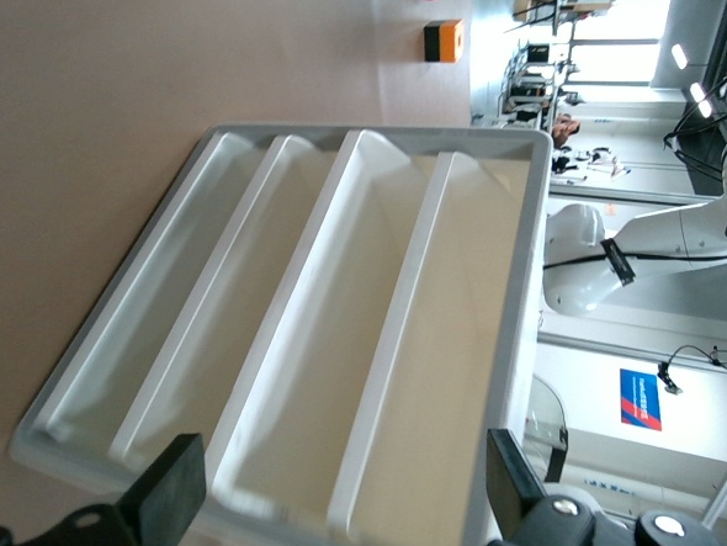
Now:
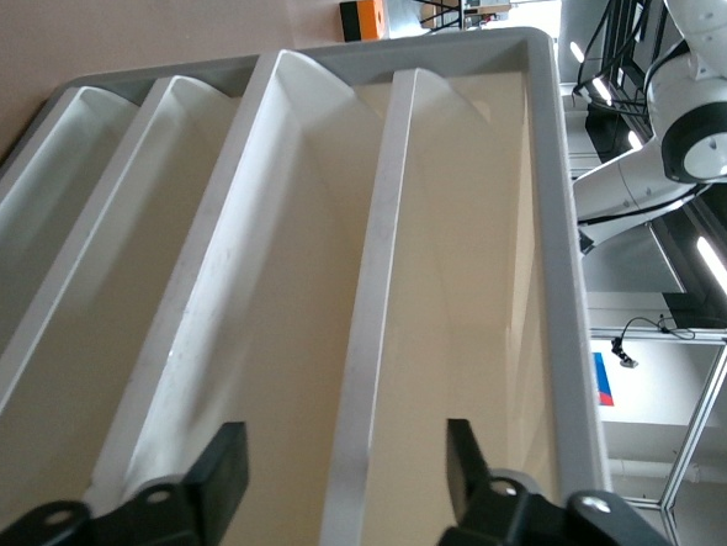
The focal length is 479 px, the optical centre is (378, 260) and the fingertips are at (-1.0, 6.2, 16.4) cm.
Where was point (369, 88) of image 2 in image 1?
[421, 157]
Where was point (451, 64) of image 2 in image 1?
[481, 150]
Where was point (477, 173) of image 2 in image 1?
[495, 223]
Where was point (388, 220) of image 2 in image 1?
[415, 264]
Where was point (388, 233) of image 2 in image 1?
[414, 273]
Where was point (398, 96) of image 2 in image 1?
[439, 171]
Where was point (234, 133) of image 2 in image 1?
[326, 189]
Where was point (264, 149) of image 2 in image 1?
[343, 198]
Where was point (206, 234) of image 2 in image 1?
[302, 258]
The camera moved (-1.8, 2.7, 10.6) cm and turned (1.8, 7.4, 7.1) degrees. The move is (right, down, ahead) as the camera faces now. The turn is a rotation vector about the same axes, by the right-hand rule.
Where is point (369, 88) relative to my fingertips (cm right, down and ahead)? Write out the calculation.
In image 1: (421, 157)
Lens distortion: small
Corrected for the turn = (421, 157) rotated by (-1.8, -7.4, -7.1) degrees = (347, 172)
Parallax in y = 172 − 88 = 84 px
Pixels from centre = 172 − 260 = -88 px
Depth = (focal length × move down − pixels from centre × move ahead) / parallax = (479 × 2.7 − (-88) × 10.6) / 84 = (1293.3 − (-932.8)) / 84 = 2226.1 / 84 = 26.5 cm
Right of the camera = (x − centre x) × depth / focal length = (369 − 378) × 26.5 / 479 = -0.5 cm
Down from the camera = (y − centre y) × depth / focal length = (88 − 260) × 26.5 / 479 = -9.5 cm
From the fingertips = (right, down, depth) − fingertips = (-0.5, -9.5, 26.5) − (-1.0, 6.2, 16.4) = (0.5, -15.7, 10.1) cm
Would closing now pinch that exact spot? no
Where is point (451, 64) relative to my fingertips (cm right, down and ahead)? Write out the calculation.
In image 1: (481, 150)
Lens distortion: small
Corrected for the turn = (481, 150) rotated by (-1.8, -7.4, -7.1) degrees = (404, 160)
Parallax in y = 160 − 64 = 96 px
Pixels from centre = 160 − 260 = -100 px
Depth = (focal length × move down − pixels from centre × move ahead) / parallax = (479 × 2.7 − (-100) × 10.6) / 96 = (1293.3 − (-1060)) / 96 = 2353.3 / 96 = 24.5 cm
Right of the camera = (x − centre x) × depth / focal length = (451 − 378) × 24.5 / 479 = 3.7 cm
Down from the camera = (y − centre y) × depth / focal length = (64 − 260) × 24.5 / 479 = -10.0 cm
From the fingertips = (right, down, depth) − fingertips = (3.7, -10.0, 24.5) − (-1.0, 6.2, 16.4) = (4.7, -16.2, 8.1) cm
Would closing now pinch that exact spot? no
